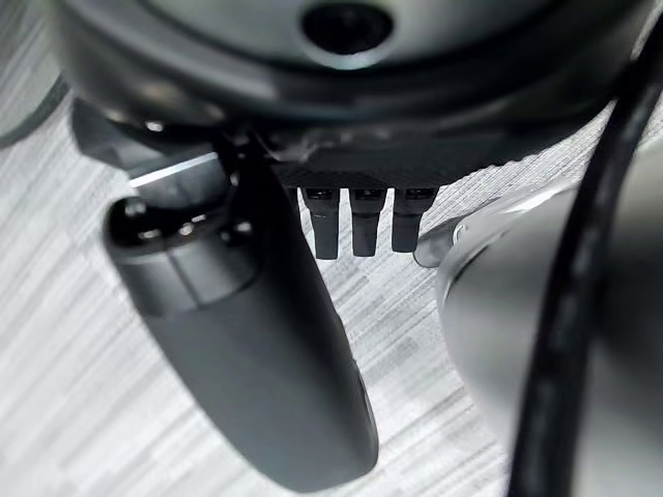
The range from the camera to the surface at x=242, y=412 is 74 millimetres.
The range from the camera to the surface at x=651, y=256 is 74 millimetres.
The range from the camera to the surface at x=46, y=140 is 688 millimetres.
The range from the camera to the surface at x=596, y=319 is 73 millimetres.
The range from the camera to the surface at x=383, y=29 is 43 millimetres.
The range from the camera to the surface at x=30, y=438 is 861 millimetres.
